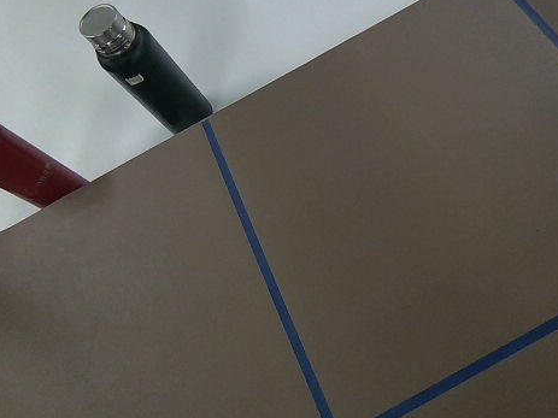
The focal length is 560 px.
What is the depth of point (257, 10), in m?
0.895
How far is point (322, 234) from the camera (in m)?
0.590
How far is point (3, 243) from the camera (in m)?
0.683
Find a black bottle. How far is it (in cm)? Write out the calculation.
Position in the image: (130, 53)
Edges: (124, 87), (163, 48)
Span in pixels = √((163 − 124)² + (87 − 48)²) = 55 px
Actual span ≈ 6.8 cm
Distance = focal length × actual span / span in pixels = 560 × 6.8 / 55 = 69.2 cm
